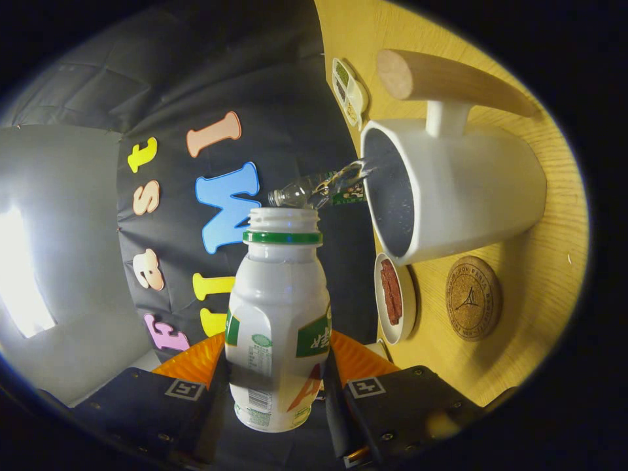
[request] depth of point (x=168, y=208)
[reply] Around 823 millimeters
[request] I'd like to know the distance between point (x=179, y=144) and the white juice bottle at (x=279, y=314).
[reply] Around 1100 millimeters
[request] What distance separates the small divided tray at (x=348, y=91) from the camera?
[reply] Around 351 millimeters
[request] What distance separates point (x=232, y=260) from the camera?
[reply] Around 781 millimeters
[request] the depth at the white juice bottle at (x=279, y=314)?
[reply] Around 84 millimeters
